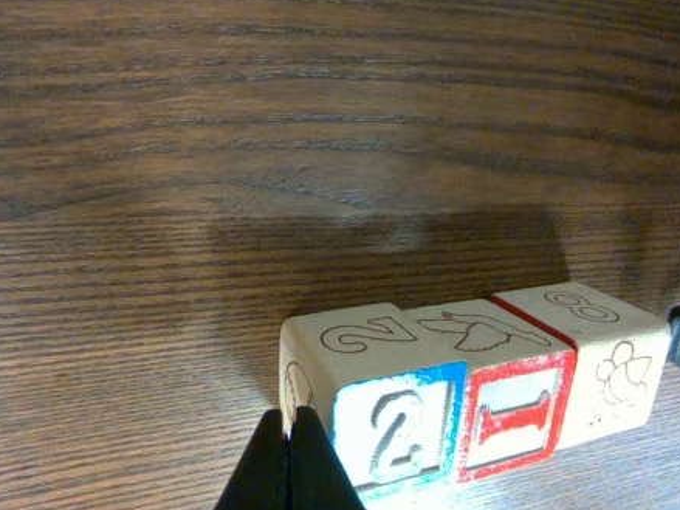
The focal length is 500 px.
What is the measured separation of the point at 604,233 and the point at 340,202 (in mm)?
87

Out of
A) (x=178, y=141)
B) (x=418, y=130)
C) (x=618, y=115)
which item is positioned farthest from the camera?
(x=618, y=115)

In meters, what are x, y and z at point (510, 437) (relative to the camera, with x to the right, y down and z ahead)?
(0.038, 0.041, 0.115)

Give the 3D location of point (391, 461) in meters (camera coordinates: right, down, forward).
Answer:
(0.010, 0.042, 0.102)

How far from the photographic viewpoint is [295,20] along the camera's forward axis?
0.325ft

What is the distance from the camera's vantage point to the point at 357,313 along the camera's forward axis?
0.121 m

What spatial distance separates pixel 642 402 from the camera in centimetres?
13.2

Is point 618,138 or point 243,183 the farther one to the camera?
point 618,138

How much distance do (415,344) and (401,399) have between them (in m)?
0.014

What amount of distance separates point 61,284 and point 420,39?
9.1 cm

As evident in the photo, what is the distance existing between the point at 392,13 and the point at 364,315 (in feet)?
0.219

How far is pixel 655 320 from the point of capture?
130 mm

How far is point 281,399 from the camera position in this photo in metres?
0.123

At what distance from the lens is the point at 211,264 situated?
4.19 inches

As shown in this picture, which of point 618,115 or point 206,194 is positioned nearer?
point 206,194

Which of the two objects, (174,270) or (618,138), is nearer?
(174,270)

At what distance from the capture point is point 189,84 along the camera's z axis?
0.310 ft

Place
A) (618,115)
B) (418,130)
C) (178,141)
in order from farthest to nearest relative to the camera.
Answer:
(618,115) > (418,130) > (178,141)

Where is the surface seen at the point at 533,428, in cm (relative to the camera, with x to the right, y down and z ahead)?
(4.4, 3.9, 11.8)

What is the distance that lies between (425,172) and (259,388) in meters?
0.065

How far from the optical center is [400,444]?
0.334ft

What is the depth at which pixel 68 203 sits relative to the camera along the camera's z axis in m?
0.091
